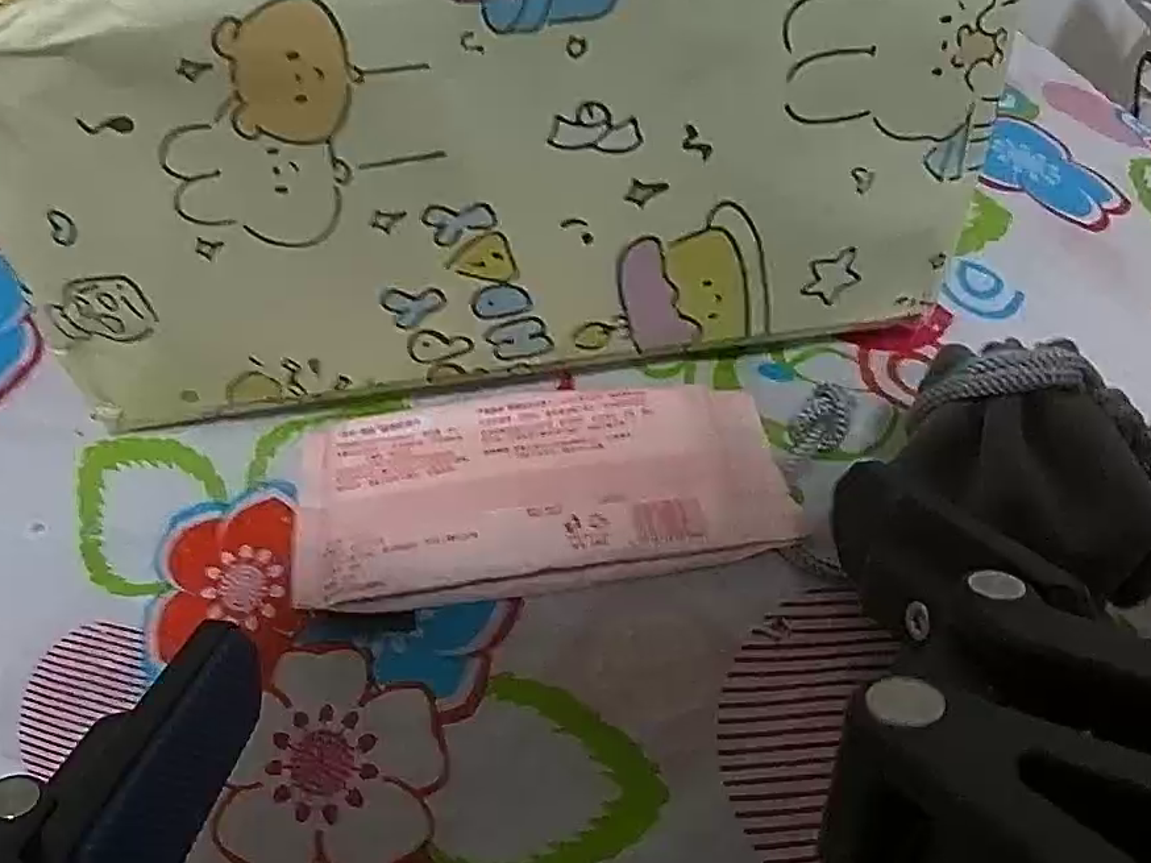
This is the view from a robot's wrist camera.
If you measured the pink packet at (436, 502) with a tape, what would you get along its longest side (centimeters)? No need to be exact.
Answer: Approx. 9 centimeters.
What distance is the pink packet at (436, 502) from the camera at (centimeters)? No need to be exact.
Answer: Approx. 14 centimeters.
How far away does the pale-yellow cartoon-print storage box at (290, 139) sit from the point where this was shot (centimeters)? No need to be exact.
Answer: Approx. 12 centimeters.
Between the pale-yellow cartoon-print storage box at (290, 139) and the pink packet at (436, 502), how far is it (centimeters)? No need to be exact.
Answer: Approx. 7 centimeters.
